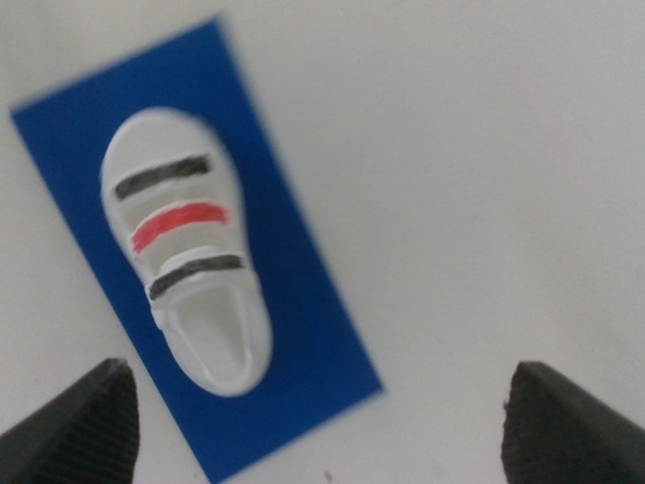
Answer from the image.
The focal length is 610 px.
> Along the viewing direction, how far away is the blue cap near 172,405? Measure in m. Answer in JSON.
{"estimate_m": null}
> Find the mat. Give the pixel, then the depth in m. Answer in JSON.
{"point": [290, 303], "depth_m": 0.278}
